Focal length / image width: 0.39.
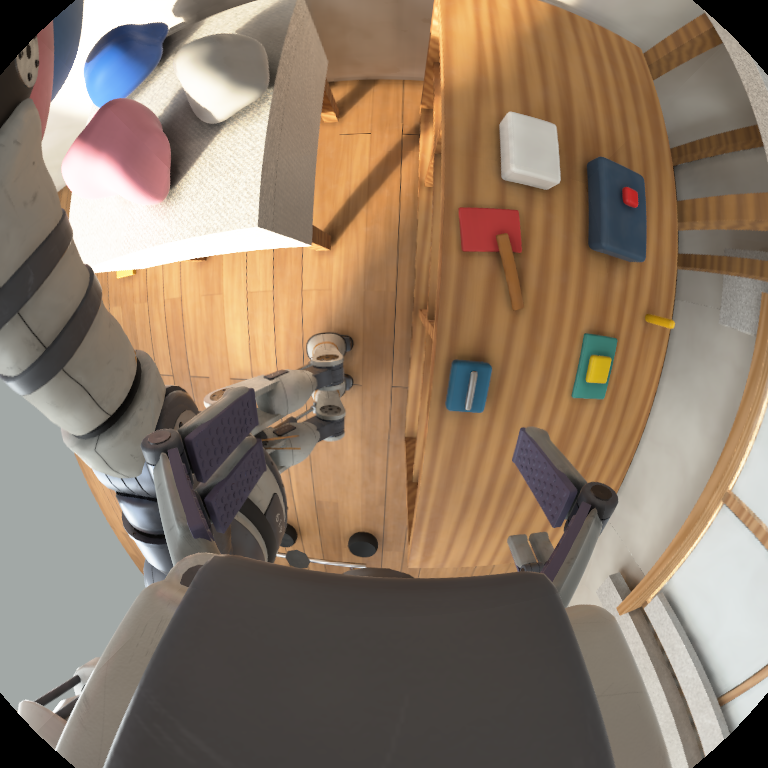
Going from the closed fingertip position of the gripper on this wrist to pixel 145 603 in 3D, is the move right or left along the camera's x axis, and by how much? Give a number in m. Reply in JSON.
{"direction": "left", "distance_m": 0.038}

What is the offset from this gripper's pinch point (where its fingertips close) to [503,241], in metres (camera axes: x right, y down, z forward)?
(0.187, -0.251, 0.277)

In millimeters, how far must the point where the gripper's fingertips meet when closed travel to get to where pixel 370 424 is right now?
1233

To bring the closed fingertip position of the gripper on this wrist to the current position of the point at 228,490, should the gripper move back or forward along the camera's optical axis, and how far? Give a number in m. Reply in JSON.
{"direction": "back", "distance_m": 0.031}

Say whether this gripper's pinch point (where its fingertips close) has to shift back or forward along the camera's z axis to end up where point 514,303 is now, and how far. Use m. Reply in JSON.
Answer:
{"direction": "forward", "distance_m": 0.317}

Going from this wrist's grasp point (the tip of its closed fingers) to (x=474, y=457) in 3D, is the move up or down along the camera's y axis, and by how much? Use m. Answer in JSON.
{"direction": "down", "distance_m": 0.121}

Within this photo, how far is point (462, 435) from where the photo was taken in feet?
1.784

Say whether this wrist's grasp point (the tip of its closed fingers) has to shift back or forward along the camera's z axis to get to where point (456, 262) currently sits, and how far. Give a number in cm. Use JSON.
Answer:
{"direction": "forward", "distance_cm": 30.9}

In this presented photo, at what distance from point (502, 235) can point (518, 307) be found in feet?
0.402

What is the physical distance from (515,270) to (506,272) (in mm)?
16

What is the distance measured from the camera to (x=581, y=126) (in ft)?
1.052

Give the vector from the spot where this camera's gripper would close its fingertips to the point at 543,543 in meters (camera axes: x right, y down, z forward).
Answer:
(0.160, 0.136, 0.110)

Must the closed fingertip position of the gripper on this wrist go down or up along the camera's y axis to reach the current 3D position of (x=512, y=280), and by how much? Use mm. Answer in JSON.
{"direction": "up", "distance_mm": 194}

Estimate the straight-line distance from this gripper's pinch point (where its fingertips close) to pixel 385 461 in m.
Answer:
1.335

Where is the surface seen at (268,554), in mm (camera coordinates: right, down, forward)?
(-172, 254, 370)

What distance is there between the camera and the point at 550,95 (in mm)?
304

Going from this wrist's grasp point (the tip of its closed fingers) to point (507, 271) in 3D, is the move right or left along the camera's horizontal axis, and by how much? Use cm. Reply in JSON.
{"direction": "right", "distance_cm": 19.7}

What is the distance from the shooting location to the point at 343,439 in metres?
1.385

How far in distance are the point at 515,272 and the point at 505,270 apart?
0.058 feet

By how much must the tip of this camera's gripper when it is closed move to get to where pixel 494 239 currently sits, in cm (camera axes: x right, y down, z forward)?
(17.6, -25.7, 28.5)
